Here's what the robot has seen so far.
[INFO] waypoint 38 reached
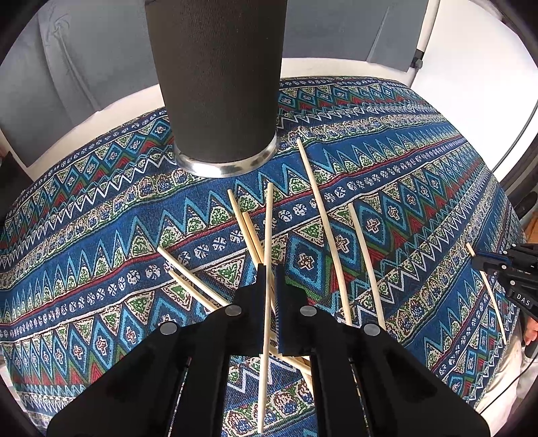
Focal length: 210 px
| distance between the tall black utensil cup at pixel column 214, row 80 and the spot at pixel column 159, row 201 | 11.4 cm |
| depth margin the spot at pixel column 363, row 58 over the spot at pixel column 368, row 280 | 26.5 cm |
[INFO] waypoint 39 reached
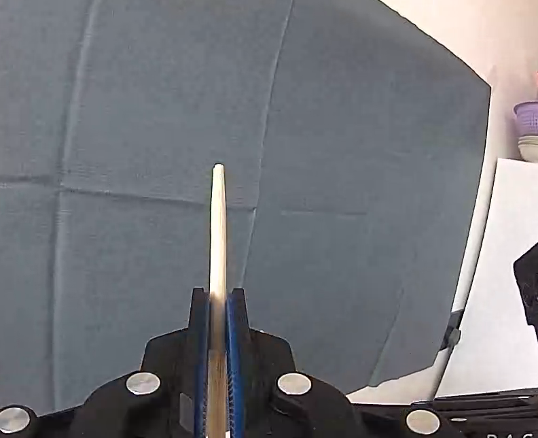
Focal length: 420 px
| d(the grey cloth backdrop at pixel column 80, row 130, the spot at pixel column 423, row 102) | 51.9 cm |
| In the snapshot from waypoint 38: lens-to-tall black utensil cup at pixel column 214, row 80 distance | 11.1 cm |
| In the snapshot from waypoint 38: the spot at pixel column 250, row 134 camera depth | 16.4 cm |
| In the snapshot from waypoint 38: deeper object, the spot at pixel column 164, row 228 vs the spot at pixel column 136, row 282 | the spot at pixel column 164, row 228 |
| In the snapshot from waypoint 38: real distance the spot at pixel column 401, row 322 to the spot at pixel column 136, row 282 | 21.2 cm |
